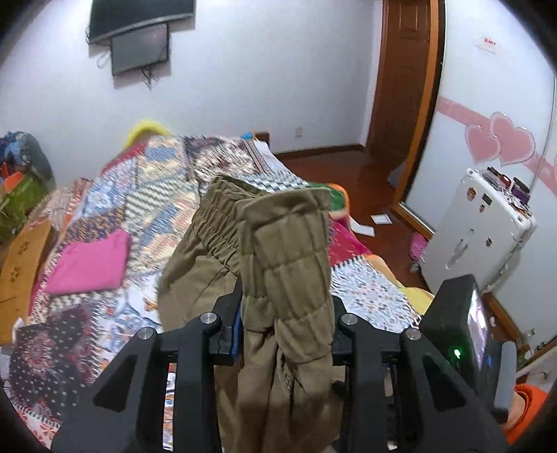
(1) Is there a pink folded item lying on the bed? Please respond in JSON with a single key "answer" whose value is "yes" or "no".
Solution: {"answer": "yes"}
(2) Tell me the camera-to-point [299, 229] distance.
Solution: 0.07m
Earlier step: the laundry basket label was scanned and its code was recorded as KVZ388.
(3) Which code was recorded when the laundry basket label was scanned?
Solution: The recorded code was KVZ388.
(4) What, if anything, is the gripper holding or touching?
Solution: The gripper is holding a greyish-olive piece of fabric.
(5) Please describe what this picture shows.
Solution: The picture shows a bedroom with a patterned bedspread on a bed, pale walls, a brown door and dark gripper fingers in the foreground with a greyish-olive piece of fabric.
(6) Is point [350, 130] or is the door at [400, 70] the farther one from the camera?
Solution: point [350, 130]
